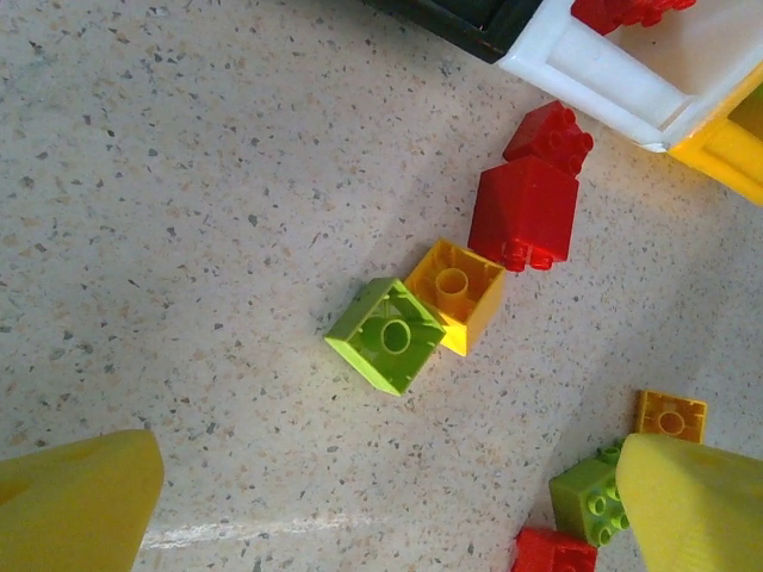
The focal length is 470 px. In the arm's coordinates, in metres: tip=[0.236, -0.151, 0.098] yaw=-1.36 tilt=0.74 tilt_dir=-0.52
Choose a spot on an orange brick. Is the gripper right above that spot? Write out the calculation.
Orange brick: pixel (457, 294)
Where the gripper would land: (262, 390)
Gap right in the picture: about 0.069 m
Gap up in the picture: about 0.035 m
Picture right, in the arm's axes = (cos(yaw), sin(yaw)) = (cos(-1.36), sin(-1.36)) = (0.209, -0.978)
Picture up, in the arm's axes = (-sin(yaw), cos(yaw)) = (0.978, 0.209)
Move = gap right * picture right + gap up * picture up = 0.069 * (0.209, -0.978) + 0.035 * (0.978, 0.209) = (0.049, -0.060) m
New position = tip + move = (0.236, -0.151) + (0.049, -0.060) = (0.285, -0.211) m
Length of the move = sqrt(0.049^2 + (-0.060)^2) = 0.077 m
Lined up (within 0.02 m)? 0.077 >= 0.02, so no
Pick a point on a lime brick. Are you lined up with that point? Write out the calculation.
Lime brick: pixel (388, 335)
Where the gripper would land: (262, 390)
Gap right in the picture: about 0.043 m
Gap up in the picture: about 0.019 m
Picture right, in the arm's axes = (cos(yaw), sin(yaw)) = (cos(-1.36), sin(-1.36)) = (0.209, -0.978)
Picture up, in the arm's axes = (-sin(yaw), cos(yaw)) = (0.978, 0.209)
Move = gap right * picture right + gap up * picture up = 0.043 * (0.209, -0.978) + 0.019 * (0.978, 0.209) = (0.028, -0.038) m
New position = tip + move = (0.236, -0.151) + (0.028, -0.038) = (0.264, -0.189) m
Length of the move = sqrt(0.028^2 + (-0.038)^2) = 0.047 m
Lined up (within 0.02 m)? 0.047 >= 0.02, so no
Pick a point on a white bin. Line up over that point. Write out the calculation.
White bin: pixel (608, 72)
Where the gripper would land: (262, 390)
Gap right in the picture: about 0.141 m
Gap up in the picture: about 0.137 m
Picture right, in the arm's axes = (cos(yaw), sin(yaw)) = (cos(-1.36), sin(-1.36)) = (0.209, -0.978)
Picture up, in the arm's axes = (-sin(yaw), cos(yaw)) = (0.978, 0.209)
Move = gap right * picture right + gap up * picture up = 0.141 * (0.209, -0.978) + 0.137 * (0.978, 0.209) = (0.163, -0.109) m
New position = tip + move = (0.236, -0.151) + (0.163, -0.109) = (0.399, -0.260) m
Length of the move = sqrt(0.163^2 + (-0.109)^2) = 0.196 m
Lined up before the move (within 0.02 m)? 0.196 >= 0.02, so no
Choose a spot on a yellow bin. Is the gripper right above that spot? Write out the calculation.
Yellow bin: pixel (727, 149)
Where the gripper would land: (262, 390)
Gap right in the picture: about 0.245 m
Gap up in the picture: about 0.119 m
Picture right, in the arm's axes = (cos(yaw), sin(yaw)) = (cos(-1.36), sin(-1.36)) = (0.209, -0.978)
Picture up, in the arm's axes = (-sin(yaw), cos(yaw)) = (0.978, 0.209)
Move = gap right * picture right + gap up * picture up = 0.245 * (0.209, -0.978) + 0.119 * (0.978, 0.209) = (0.168, -0.215) m
New position = tip + move = (0.236, -0.151) + (0.168, -0.215) = (0.404, -0.366) m
Length of the move = sqrt(0.168^2 + (-0.215)^2) = 0.273 m
Lined up (within 0.02 m)? 0.273 >= 0.02, so no
